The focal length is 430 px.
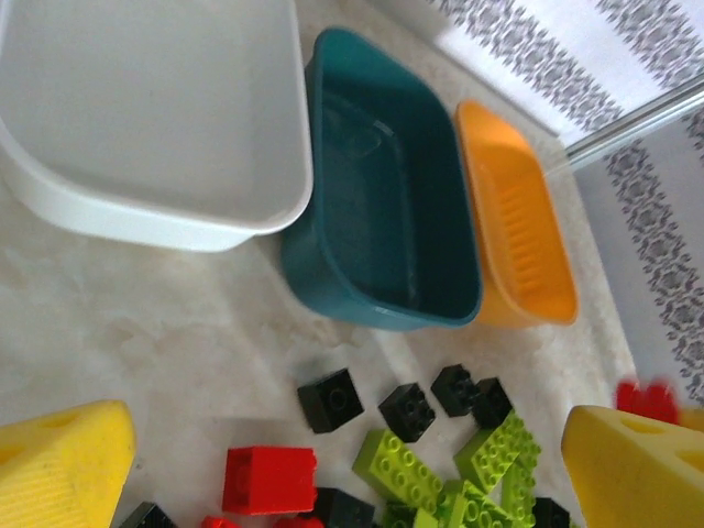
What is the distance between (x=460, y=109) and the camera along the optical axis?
1.460ft

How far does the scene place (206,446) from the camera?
0.782 ft

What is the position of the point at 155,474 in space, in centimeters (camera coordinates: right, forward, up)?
(-9.6, 21.8, -10.5)

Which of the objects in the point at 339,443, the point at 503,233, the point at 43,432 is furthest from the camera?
the point at 503,233

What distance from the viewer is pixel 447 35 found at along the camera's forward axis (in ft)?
2.026

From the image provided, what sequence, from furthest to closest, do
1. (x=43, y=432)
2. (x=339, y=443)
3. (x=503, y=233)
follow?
(x=503, y=233) > (x=339, y=443) > (x=43, y=432)

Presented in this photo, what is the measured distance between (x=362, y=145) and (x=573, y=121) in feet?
1.940

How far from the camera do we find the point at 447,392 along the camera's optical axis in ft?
1.165

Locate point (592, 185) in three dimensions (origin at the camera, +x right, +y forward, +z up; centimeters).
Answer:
(49.3, 85.4, 16.4)

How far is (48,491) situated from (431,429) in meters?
0.320

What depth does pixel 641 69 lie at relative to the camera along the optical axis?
0.703m

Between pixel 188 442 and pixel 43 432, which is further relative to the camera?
pixel 188 442

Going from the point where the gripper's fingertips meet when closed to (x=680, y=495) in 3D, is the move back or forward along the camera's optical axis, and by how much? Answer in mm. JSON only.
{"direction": "back", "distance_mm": 31}

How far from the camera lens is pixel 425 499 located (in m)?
0.294

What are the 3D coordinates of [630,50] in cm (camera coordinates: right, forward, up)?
(44.6, 66.6, 33.9)

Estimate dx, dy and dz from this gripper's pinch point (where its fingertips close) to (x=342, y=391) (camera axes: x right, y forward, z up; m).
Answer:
(-0.002, 0.187, -0.046)

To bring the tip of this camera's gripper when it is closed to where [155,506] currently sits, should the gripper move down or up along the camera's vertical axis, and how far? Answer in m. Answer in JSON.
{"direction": "down", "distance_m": 0.074}

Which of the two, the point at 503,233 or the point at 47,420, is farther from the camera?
the point at 503,233

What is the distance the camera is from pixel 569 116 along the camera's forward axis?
0.791 meters

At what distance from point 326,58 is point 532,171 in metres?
0.307

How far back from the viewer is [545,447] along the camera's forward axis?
0.442m

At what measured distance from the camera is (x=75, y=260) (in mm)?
229

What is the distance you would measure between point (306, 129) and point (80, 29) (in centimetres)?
15.7

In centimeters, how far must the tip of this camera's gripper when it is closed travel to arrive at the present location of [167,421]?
17.4

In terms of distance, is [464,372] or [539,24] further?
[539,24]

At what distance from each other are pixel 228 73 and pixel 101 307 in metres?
0.209

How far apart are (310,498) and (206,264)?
0.152 m
